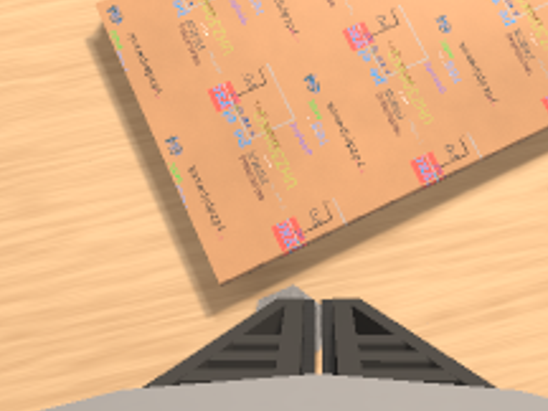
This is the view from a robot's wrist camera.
[request] From this vantage point, how far off is the book located at (356, 59) in centimeters? No need to be exact.
[reply] 39 centimeters
[request] Please tell me the depth of pixel (211, 196) as seen from the camera. Report lengths in centimeters. No need to be exact.
[reply] 38 centimeters
[request] Please determine how far apart pixel (171, 77) and the book located at (356, 59) are. Report lengths in centimeters. No need to be exact.
[reply] 9 centimeters
[request] What's the distance from my viewpoint to pixel (315, 156) in centimeters? No need to be exact.
[reply] 39 centimeters
[request] I want to know how far pixel (171, 77) is from the camera. Report lengths in centimeters. No need to be exact.
[reply] 39 centimeters
